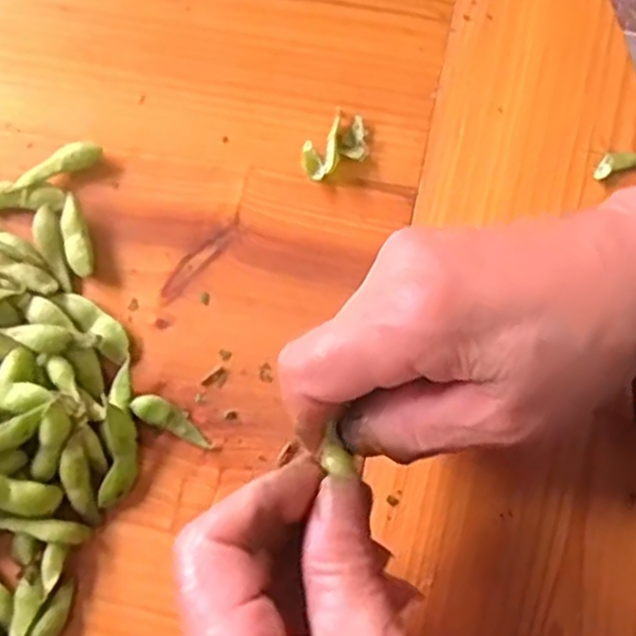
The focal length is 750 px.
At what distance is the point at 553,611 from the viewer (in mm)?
284

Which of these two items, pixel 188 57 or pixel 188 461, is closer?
pixel 188 461

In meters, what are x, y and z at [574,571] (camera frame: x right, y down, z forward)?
(0.099, 0.097, 0.287)

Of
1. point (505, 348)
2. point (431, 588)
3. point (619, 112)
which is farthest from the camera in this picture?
point (619, 112)

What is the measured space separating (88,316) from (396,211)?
13.6cm

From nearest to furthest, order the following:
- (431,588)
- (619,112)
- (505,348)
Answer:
(505,348) < (431,588) < (619,112)

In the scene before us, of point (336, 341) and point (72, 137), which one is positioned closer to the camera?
point (336, 341)

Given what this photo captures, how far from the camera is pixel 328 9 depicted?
1.124 feet

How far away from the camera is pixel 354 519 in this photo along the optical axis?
0.231 metres

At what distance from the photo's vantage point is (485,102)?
32.8cm

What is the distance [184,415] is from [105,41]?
0.573 feet

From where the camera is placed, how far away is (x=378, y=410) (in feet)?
0.781

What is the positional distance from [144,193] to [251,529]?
0.167 meters

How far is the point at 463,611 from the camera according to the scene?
0.286 meters

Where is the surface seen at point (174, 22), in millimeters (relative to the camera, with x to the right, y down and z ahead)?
(-66, -135, 345)

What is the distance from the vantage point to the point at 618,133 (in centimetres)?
32.0

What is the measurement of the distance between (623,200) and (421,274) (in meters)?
0.080

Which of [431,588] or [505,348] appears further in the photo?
[431,588]

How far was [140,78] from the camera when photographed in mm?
340

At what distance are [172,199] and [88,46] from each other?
0.281 ft

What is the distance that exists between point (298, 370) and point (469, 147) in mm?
152

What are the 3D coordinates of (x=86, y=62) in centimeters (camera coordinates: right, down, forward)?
(-10.4, -11.6, 34.4)

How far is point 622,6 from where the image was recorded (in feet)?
3.859
